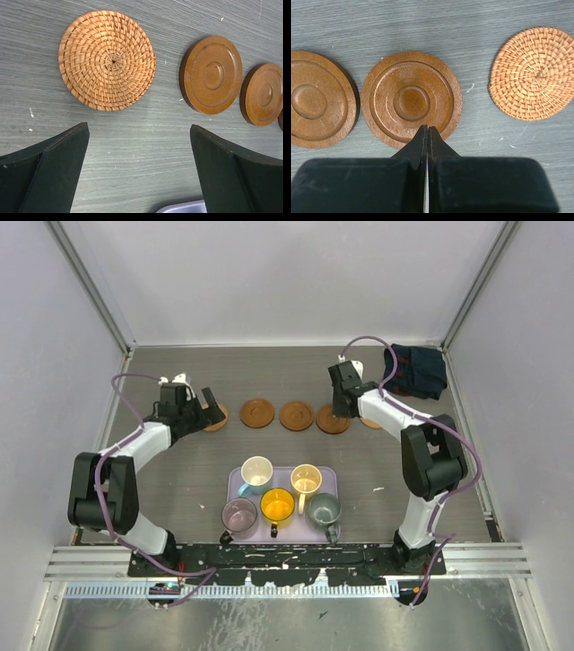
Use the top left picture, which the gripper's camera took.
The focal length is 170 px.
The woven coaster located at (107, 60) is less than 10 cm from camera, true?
no
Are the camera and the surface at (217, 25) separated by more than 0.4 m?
no
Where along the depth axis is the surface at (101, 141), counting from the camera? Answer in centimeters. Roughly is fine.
~20 cm
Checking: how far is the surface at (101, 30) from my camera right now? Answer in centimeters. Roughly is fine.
~18 cm
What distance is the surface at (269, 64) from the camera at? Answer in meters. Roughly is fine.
~0.28 m
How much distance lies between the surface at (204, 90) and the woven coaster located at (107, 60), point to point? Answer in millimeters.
~137 mm
